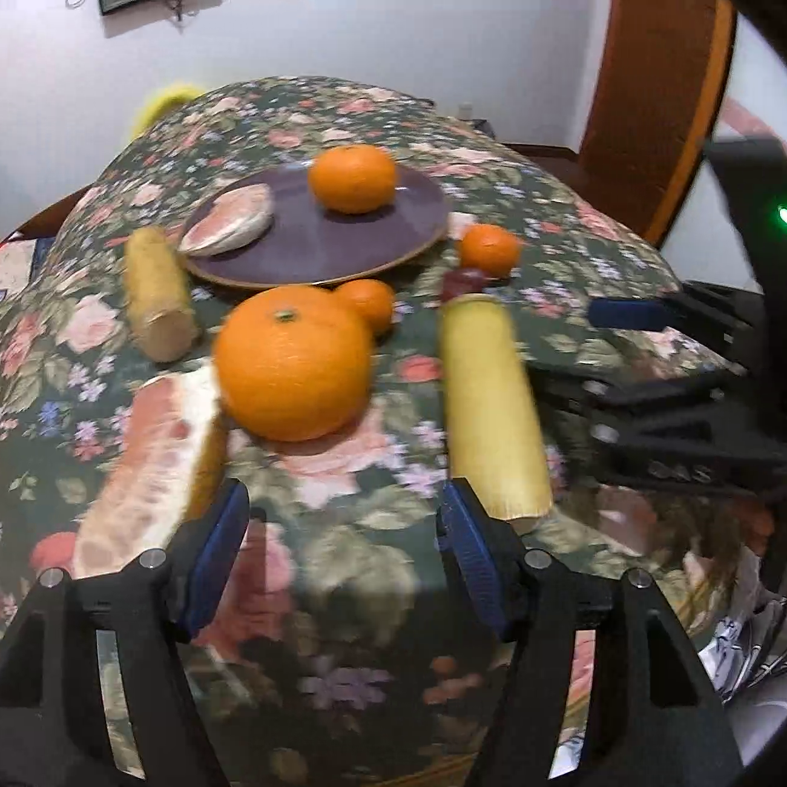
If the true camera distance of the peeled pomelo segment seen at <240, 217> were mistakenly recorded as the distance of the orange seen at <290, 353>, would the recorded value for the orange seen at <290, 353> be too low or too high?
Answer:
too high
To put the peeled pomelo segment dead centre, is aiming the camera a bit more to the left the correct fix?
Answer:
yes
Where would the peeled pomelo segment land, bottom or top, once the image is given a quarter-turn clockwise?
Answer:
top
Rotate this image 180 degrees: would the orange seen at <290, 353> then appear lower than the peeled pomelo segment?
Answer:
no
